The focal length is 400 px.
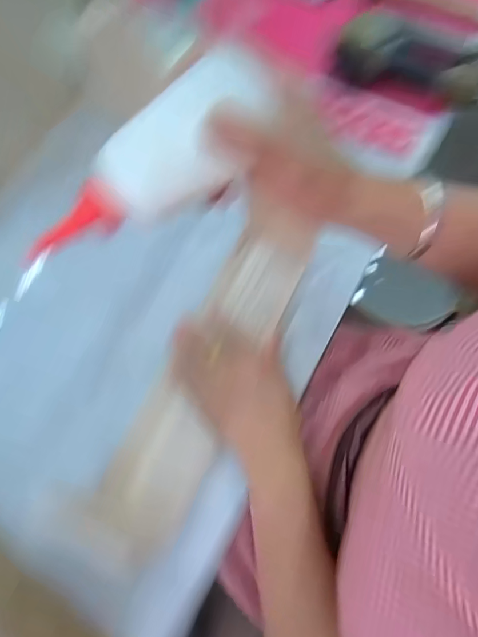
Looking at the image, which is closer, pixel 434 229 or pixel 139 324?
pixel 434 229

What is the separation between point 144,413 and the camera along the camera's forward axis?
22.81 inches

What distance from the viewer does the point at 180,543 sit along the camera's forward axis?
0.47m

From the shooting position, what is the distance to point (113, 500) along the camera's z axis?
49.1 cm

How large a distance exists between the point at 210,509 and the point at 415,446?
1.212 ft

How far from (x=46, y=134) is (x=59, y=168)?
0.04 meters

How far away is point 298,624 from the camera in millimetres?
268

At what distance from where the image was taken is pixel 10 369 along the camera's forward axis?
1.807 feet

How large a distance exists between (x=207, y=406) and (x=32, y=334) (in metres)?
0.34

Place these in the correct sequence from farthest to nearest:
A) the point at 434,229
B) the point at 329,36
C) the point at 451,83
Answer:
the point at 329,36
the point at 451,83
the point at 434,229

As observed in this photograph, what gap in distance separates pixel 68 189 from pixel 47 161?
0.04 metres

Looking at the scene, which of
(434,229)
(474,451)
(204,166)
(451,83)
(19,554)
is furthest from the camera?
(451,83)

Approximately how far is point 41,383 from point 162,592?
1.019 ft

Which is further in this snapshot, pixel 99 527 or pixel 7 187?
pixel 7 187

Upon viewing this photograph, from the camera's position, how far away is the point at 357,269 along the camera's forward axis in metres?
0.44

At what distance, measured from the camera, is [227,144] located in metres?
0.21

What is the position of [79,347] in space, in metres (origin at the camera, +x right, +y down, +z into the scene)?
(-0.237, 0.043, 0.595)

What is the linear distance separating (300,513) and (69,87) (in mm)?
554

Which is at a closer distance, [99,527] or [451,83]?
[99,527]

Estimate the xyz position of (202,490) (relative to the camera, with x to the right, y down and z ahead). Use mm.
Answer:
(-49, 226, 526)

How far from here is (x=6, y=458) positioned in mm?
486

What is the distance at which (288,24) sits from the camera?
65.9cm

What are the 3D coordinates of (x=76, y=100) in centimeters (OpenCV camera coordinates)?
(-21.0, -28.2, 51.8)
